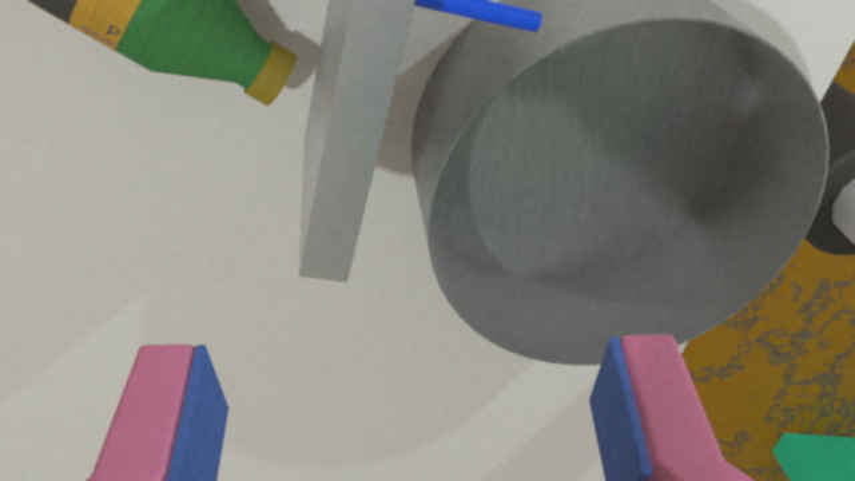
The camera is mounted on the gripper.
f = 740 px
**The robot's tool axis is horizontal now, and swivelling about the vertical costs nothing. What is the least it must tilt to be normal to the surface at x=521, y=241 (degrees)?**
90

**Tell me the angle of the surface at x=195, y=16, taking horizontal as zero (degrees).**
38

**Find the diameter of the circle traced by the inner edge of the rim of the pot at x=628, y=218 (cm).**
21

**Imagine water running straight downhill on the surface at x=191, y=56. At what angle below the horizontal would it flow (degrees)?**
26

